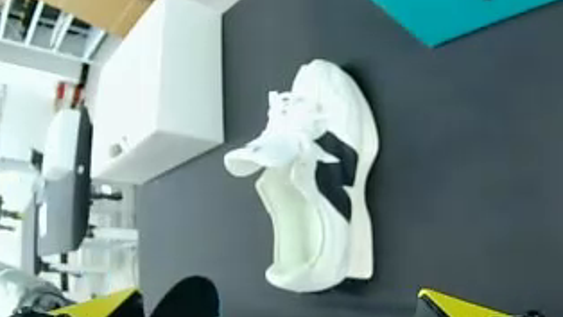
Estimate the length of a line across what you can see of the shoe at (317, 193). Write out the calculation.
True span ~ 23.6 cm
Edges: (282, 93), (348, 278)
Span in the image = sqrt((348 - 282)**2 + (278 - 93)**2) = 196 px
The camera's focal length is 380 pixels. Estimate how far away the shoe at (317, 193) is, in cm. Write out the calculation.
Distance = focal length * true span / span in the image = 380 * 23.6 / 196 = 45.8 cm
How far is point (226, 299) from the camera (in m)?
0.62
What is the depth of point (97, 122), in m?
0.89
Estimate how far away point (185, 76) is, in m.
0.66
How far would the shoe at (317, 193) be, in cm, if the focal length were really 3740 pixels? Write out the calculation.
Distance = focal length * true span / span in the image = 3740 * 23.6 / 196 = 450.3 cm
